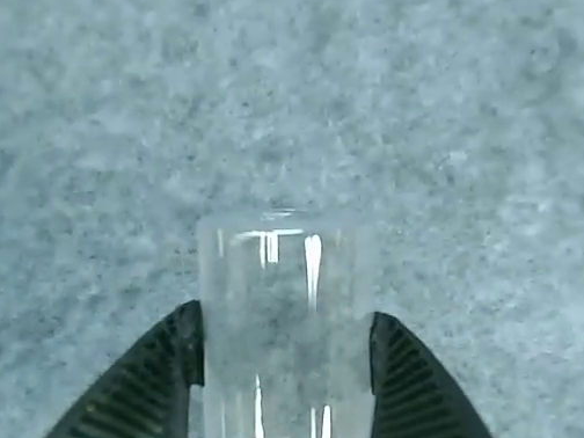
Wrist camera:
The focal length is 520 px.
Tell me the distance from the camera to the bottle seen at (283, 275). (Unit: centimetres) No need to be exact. 13 centimetres
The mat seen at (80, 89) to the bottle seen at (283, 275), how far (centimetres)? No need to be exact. 7 centimetres
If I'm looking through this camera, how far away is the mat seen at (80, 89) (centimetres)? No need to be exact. 14 centimetres
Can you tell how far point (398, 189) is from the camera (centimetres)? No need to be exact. 14 centimetres
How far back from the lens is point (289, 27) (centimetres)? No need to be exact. 13 centimetres
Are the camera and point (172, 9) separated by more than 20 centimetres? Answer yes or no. no
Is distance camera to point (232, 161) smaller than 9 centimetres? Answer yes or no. no
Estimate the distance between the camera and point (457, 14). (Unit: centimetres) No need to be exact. 13 centimetres
